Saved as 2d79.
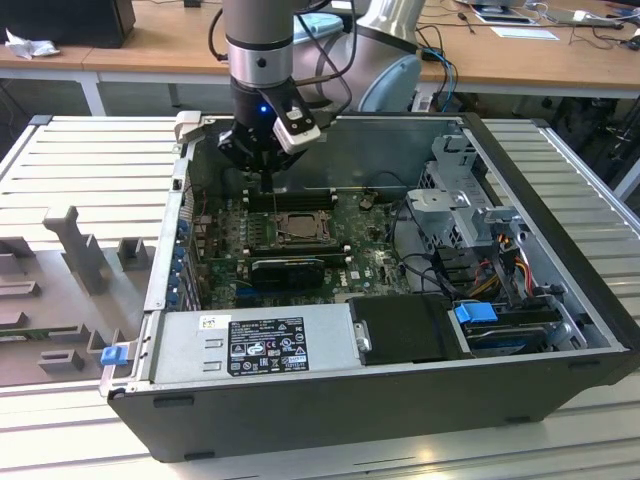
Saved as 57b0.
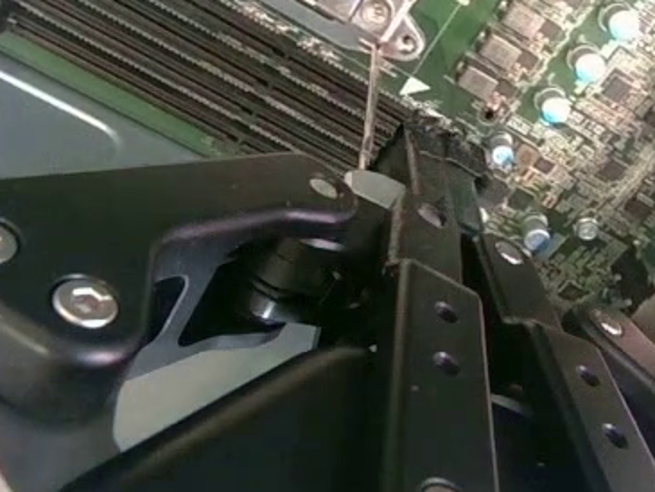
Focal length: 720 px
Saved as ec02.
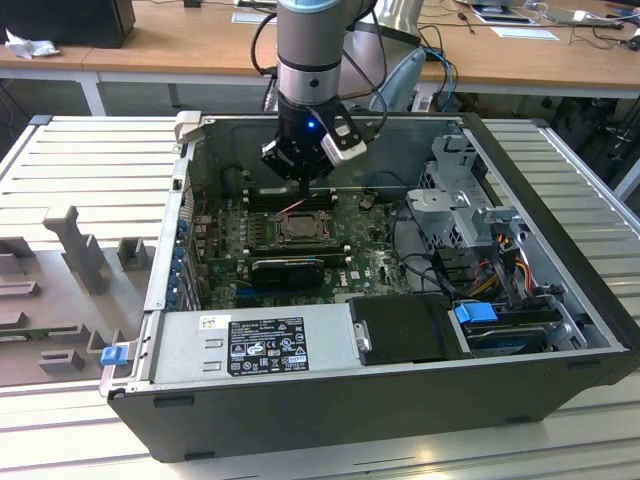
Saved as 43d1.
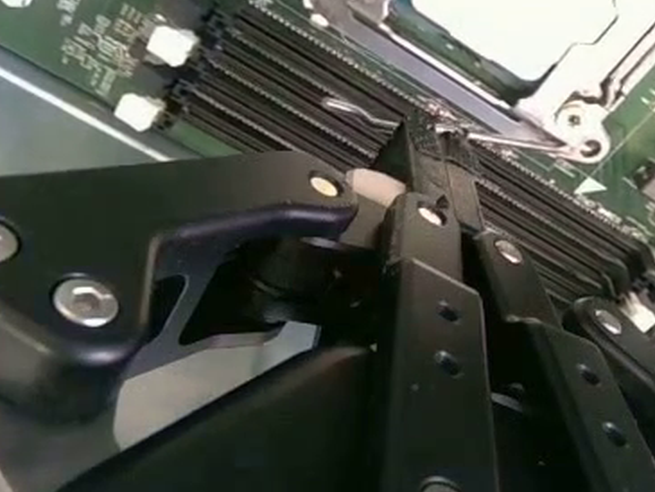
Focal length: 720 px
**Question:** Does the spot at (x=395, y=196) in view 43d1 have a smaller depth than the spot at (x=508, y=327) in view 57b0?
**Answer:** No

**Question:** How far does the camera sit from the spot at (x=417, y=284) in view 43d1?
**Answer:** 9.5 cm

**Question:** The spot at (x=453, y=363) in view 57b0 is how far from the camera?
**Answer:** 8.4 cm

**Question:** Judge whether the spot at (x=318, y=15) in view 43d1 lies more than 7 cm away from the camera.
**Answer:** Yes

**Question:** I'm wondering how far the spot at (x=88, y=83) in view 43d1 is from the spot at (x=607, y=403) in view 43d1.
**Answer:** 15.6 cm

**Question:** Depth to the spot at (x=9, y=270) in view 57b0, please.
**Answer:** 7.2 cm

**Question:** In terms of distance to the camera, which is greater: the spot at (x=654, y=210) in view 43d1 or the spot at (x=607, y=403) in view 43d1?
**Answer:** The spot at (x=654, y=210) in view 43d1

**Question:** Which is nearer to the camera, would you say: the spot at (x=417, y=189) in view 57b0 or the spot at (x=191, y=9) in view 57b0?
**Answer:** The spot at (x=417, y=189) in view 57b0

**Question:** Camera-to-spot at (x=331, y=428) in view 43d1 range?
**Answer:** 7.6 cm

